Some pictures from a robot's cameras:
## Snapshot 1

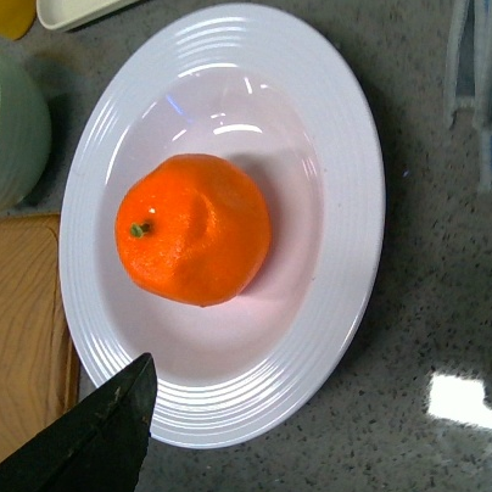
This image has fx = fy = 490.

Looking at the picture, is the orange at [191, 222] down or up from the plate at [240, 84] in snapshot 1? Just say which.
Down
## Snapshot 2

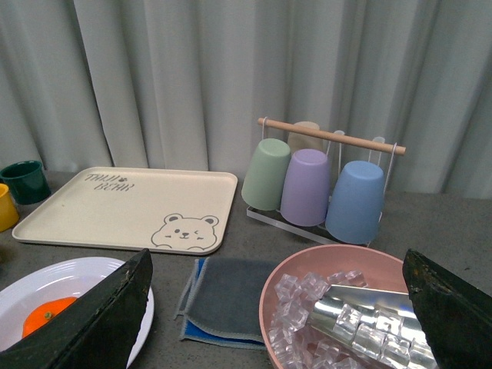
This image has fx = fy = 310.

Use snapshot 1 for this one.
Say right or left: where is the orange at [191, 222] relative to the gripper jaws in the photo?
Left
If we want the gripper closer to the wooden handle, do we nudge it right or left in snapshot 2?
Right
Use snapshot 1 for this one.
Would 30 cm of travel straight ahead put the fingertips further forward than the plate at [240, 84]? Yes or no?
Yes
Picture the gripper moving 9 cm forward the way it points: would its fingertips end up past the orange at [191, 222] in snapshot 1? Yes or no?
No
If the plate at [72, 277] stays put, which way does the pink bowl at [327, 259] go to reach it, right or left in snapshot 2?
Left
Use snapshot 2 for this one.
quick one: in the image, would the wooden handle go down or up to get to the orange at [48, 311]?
Down
